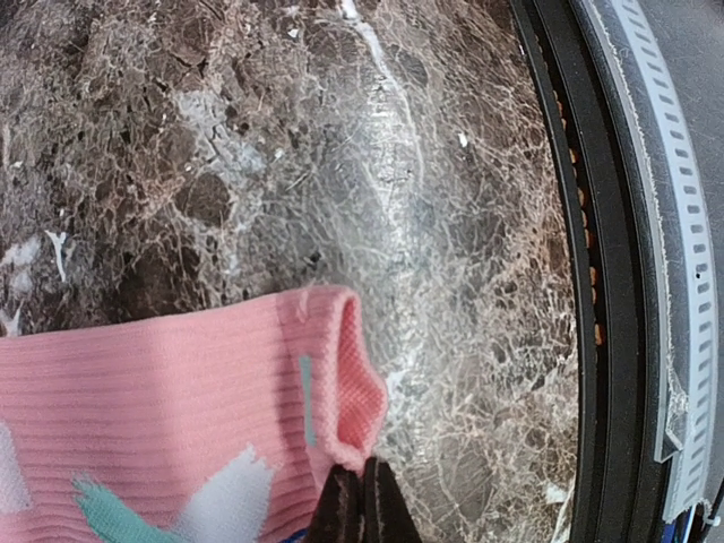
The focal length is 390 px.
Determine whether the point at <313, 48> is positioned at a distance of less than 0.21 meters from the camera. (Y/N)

Y

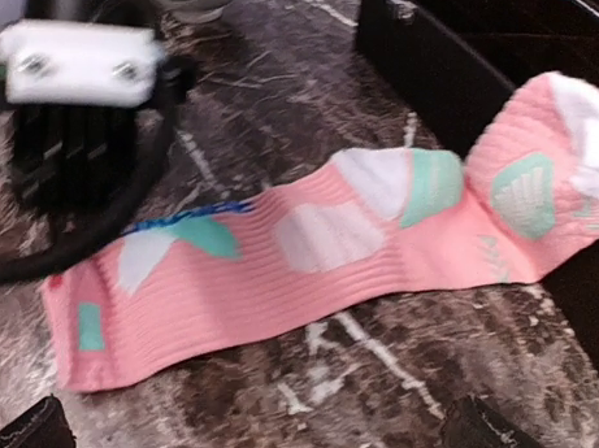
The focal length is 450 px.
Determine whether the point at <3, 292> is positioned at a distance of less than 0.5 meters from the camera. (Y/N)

Y

